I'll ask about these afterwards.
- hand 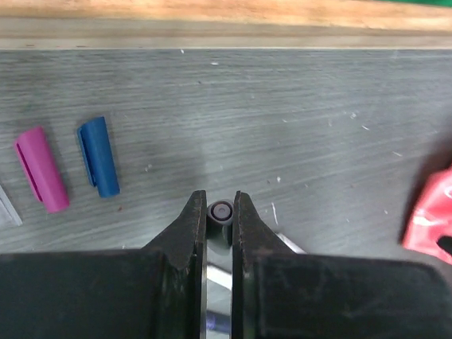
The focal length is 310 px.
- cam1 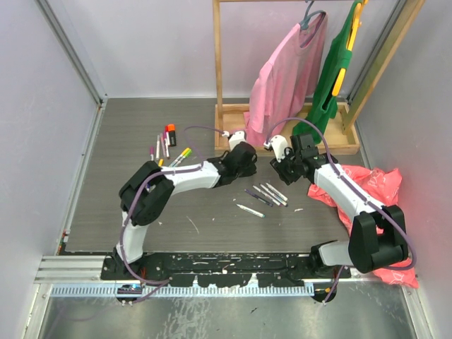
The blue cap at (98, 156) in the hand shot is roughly 0.6 inches across.
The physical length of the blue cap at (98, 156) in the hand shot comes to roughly 1.6 inches.
